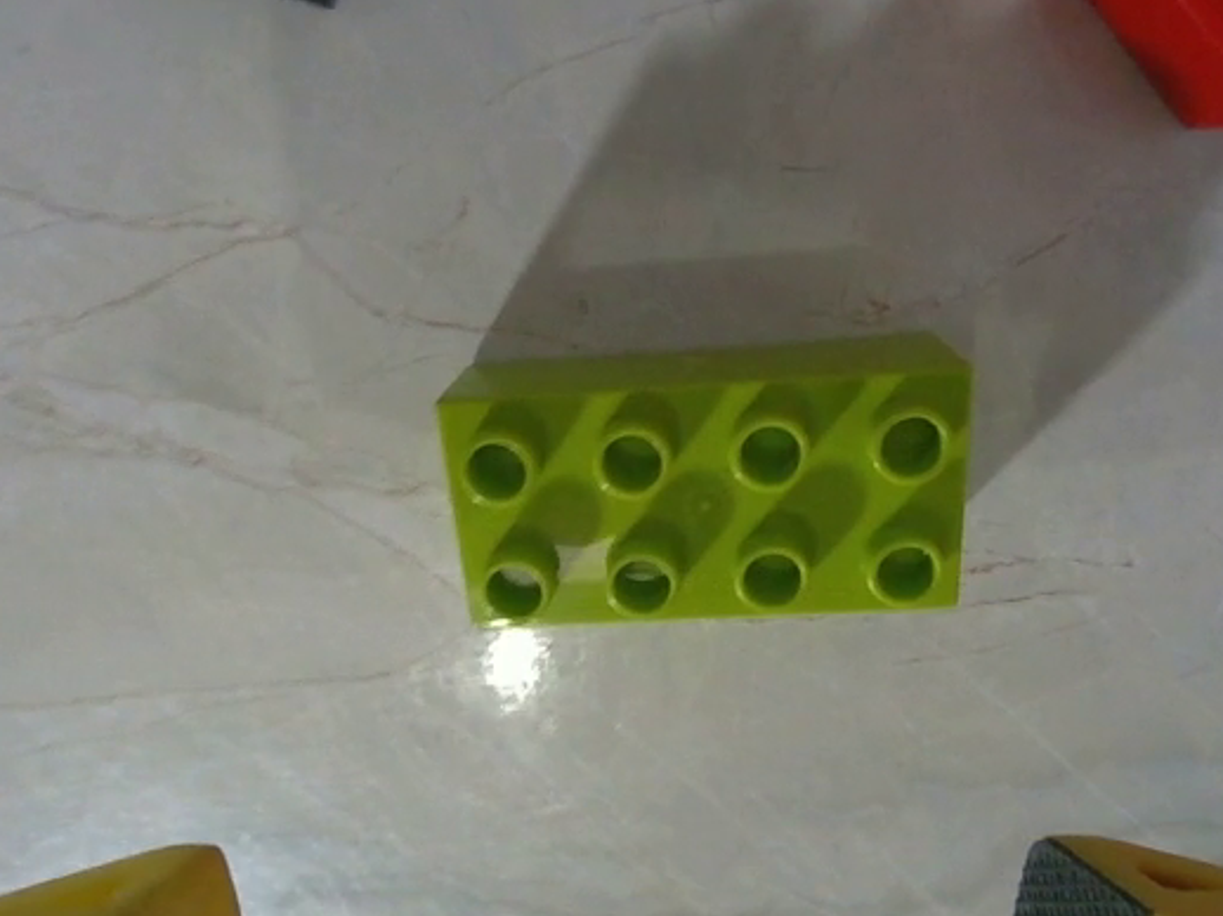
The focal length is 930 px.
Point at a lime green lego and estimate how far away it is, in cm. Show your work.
Location: (770, 480)
Endpoints: (452, 498), (963, 469)
Size in pixels = √((963 − 452)² + (498 − 469)²) = 512 px
Physical size ≈ 6.2 cm
Distance from the camera = focal length × physical size / size in pixels = 930 × 6.2 / 512 = 11.3 cm
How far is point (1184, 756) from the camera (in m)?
0.147
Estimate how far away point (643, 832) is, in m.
0.160
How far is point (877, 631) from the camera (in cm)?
14.1
